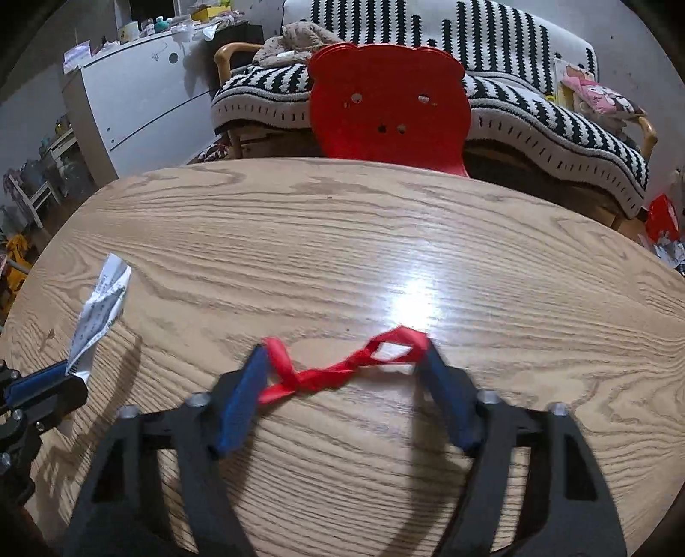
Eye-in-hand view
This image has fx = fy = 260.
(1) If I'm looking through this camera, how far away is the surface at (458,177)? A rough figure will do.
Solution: Somewhere near 22 cm.
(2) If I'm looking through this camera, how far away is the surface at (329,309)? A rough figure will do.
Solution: Somewhere near 14 cm.
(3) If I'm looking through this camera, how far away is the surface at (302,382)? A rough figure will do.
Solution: Somewhere near 11 cm.
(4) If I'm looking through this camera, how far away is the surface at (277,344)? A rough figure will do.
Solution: Somewhere near 12 cm.
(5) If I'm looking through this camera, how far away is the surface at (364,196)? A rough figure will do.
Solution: Somewhere near 20 cm.
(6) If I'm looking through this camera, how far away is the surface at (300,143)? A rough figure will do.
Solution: Somewhere near 78 cm.
